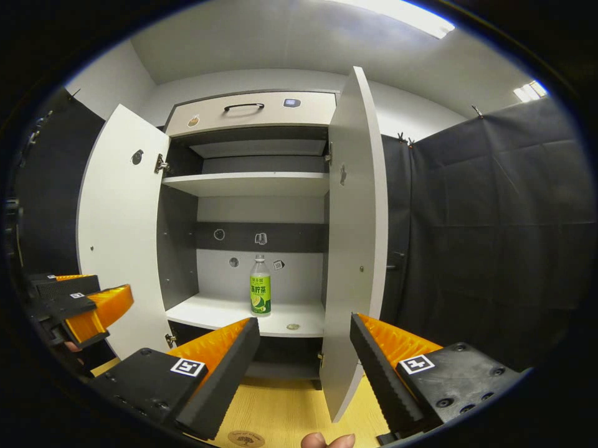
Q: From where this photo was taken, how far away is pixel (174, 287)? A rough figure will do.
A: 52 cm
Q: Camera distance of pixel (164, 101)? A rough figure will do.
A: 129 cm
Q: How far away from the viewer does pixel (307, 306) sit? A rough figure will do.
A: 67 cm
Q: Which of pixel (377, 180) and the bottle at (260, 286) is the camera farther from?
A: the bottle at (260, 286)
